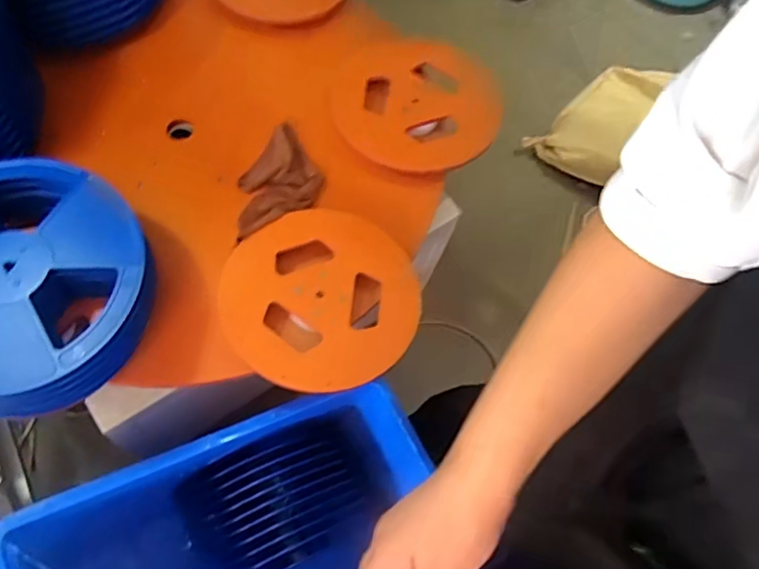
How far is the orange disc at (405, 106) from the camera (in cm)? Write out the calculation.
Edge pixels: (331, 106), (501, 106)
Physical size ≈ 28.1 cm
Apparent size = 501 − 331 = 170 px
Focal length ≈ 560 px
Depth = focal length × physical size / apparent size = 560 × 28.1 / 170 = 92.6 cm
